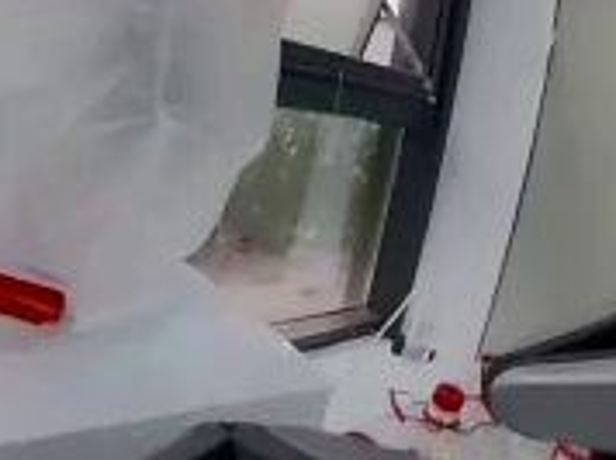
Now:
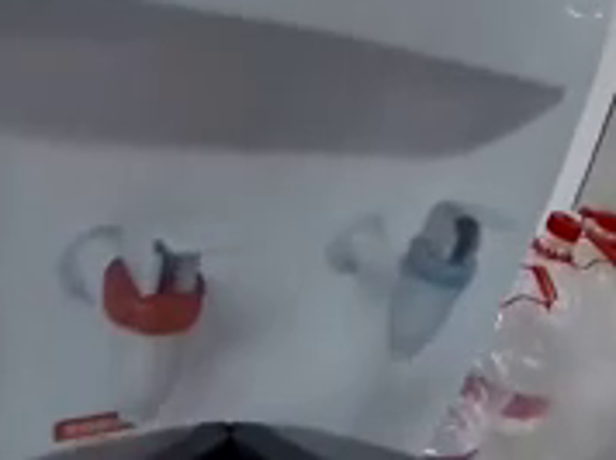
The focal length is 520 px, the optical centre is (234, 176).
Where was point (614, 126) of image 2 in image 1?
[509, 278]
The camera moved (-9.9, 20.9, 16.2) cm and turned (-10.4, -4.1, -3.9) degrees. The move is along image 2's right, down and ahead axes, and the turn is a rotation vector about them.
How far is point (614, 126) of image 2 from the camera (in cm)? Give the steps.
In image 1: (509, 278)
Lens distortion: too large to triangulate
Depth ≈ 105.4 cm
